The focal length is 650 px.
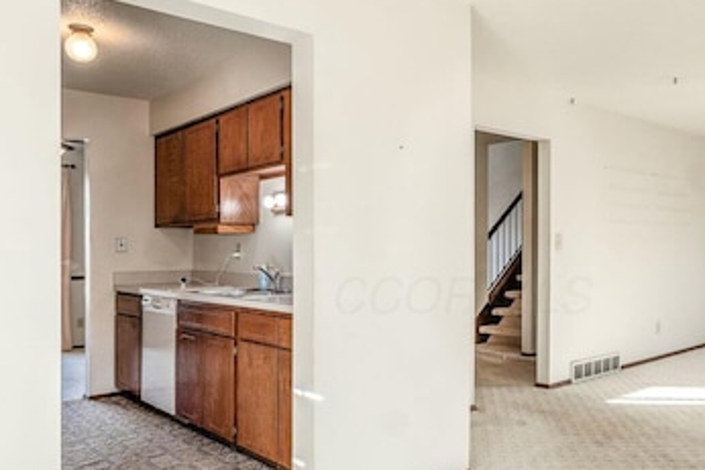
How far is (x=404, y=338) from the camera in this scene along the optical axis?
287 cm

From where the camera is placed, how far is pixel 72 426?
437 centimetres

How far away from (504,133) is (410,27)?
1942 millimetres

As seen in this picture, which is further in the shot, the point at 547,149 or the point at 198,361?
the point at 547,149

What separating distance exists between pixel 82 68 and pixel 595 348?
4.36 m

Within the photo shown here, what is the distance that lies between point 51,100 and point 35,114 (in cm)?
6

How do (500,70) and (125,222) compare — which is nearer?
(500,70)

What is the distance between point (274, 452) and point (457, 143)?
5.84 feet

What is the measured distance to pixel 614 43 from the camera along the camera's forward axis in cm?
375

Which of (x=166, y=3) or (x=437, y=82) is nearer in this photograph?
(x=166, y=3)

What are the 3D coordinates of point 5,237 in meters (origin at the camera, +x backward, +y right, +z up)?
(-2.01, -0.95, -0.02)

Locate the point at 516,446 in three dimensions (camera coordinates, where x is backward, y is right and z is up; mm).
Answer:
(-3526, 938, -1215)

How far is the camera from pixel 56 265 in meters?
2.08

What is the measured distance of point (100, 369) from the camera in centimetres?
524

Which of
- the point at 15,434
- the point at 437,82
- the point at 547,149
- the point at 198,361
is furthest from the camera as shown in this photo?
the point at 547,149

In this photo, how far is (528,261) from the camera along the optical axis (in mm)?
6410

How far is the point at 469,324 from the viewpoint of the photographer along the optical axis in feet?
10.4

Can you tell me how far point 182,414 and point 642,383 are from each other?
3.52 meters

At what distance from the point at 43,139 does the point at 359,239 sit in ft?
3.79

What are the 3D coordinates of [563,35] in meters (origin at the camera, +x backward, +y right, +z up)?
(-3.64, 1.20, 1.13)

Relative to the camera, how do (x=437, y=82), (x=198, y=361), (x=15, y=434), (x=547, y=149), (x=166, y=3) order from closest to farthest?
(x=15, y=434) → (x=166, y=3) → (x=437, y=82) → (x=198, y=361) → (x=547, y=149)

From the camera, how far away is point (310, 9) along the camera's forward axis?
2.65 meters

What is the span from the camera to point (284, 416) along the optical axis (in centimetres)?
318
